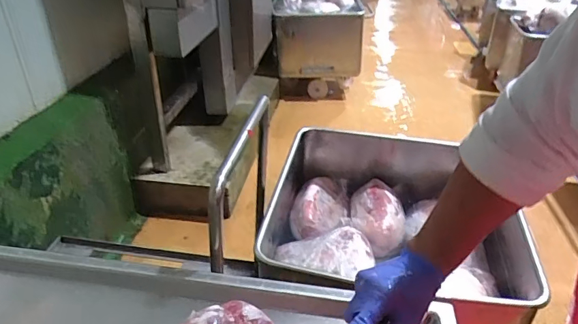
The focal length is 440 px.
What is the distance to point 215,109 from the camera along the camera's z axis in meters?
2.626

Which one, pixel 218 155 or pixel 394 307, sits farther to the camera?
pixel 218 155

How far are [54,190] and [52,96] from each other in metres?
0.356

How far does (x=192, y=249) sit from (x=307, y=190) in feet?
2.581

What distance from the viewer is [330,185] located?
153.8 centimetres

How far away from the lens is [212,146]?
250.4 cm

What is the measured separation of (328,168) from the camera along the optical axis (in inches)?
64.05

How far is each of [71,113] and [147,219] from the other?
2.158 ft

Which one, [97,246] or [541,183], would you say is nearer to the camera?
[541,183]

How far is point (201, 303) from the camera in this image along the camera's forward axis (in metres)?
0.735

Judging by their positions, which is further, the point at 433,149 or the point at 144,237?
the point at 144,237

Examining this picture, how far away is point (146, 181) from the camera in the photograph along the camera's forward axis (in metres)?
2.077

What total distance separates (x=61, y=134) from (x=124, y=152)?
1.347 feet

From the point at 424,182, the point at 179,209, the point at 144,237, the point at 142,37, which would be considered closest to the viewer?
the point at 424,182

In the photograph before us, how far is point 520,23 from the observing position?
2506 mm

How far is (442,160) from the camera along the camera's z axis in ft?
4.839

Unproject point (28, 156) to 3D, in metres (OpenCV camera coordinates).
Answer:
(-0.836, -0.016, 1.401)

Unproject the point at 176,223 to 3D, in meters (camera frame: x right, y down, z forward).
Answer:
(-0.528, 0.289, 2.039)

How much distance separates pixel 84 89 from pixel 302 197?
984mm

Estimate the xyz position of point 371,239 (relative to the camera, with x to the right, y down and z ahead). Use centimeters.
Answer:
(24.7, 23.4, 130.9)

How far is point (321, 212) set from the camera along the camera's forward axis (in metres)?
1.417

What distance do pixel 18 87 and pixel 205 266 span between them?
2.888 feet

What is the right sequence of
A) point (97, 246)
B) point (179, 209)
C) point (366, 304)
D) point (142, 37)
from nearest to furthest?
point (366, 304)
point (97, 246)
point (142, 37)
point (179, 209)
